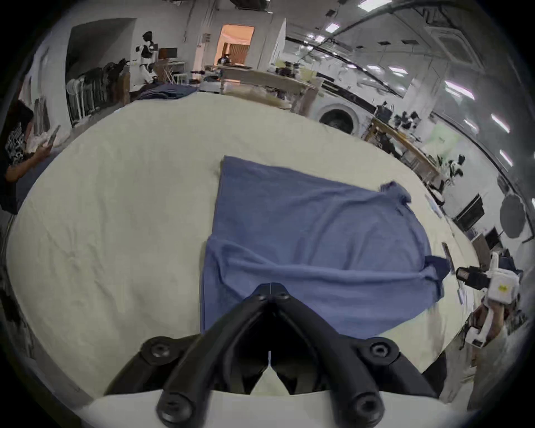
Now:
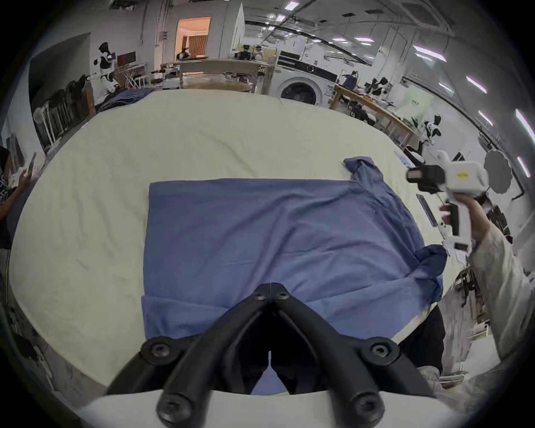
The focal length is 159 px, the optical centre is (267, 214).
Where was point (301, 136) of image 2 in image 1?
[350, 174]
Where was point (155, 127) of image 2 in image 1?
[201, 132]
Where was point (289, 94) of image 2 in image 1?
[326, 120]
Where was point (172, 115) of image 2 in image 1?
[219, 122]
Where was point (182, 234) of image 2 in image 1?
[239, 281]
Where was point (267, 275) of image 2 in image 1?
hidden
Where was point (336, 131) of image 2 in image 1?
[377, 169]
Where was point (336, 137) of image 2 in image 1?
[378, 177]
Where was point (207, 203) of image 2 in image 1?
[268, 245]
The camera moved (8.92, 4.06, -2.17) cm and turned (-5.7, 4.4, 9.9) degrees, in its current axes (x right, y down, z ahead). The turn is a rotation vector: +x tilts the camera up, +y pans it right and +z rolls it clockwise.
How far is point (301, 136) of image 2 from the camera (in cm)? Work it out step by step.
Match in image 1: (350, 174)
Lens distortion: too large to triangulate
Depth by eye ≈ 47.9 cm
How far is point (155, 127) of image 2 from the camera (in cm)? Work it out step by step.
Match in image 1: (201, 132)
Lens distortion: too large to triangulate
Depth by eye ≈ 34.8 cm
